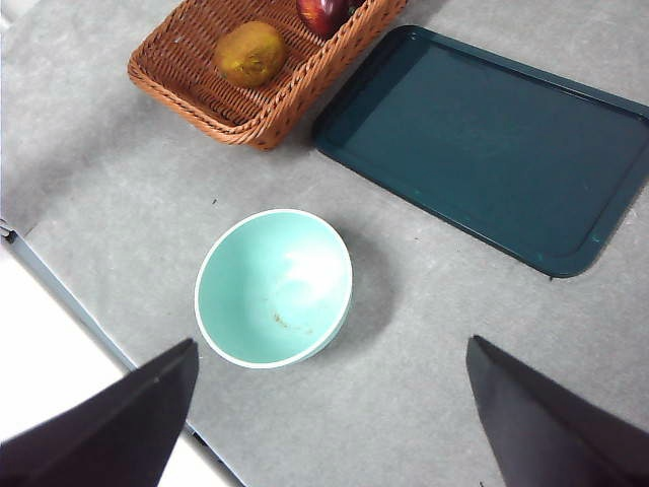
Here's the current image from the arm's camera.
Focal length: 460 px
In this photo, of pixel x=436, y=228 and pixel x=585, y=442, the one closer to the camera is pixel x=585, y=442.
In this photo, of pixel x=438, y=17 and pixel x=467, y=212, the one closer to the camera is pixel x=467, y=212.
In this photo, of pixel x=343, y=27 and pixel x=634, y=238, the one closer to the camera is pixel x=634, y=238.
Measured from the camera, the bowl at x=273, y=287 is 39.0 cm away.
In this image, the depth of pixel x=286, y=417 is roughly 34.4 cm.
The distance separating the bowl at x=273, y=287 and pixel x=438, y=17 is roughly 31.9 cm.
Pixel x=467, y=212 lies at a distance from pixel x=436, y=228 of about 2.8 cm.
